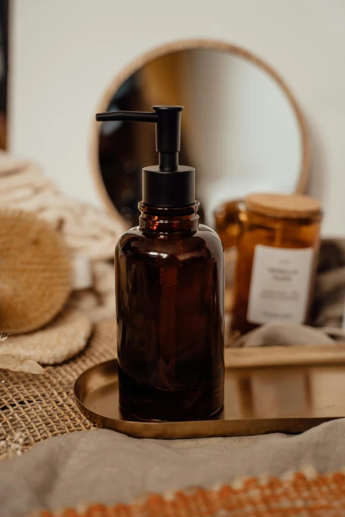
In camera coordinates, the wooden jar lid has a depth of 69.3 cm.
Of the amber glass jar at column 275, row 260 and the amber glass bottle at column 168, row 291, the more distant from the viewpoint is the amber glass jar.
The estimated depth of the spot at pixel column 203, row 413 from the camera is 55.3 cm.
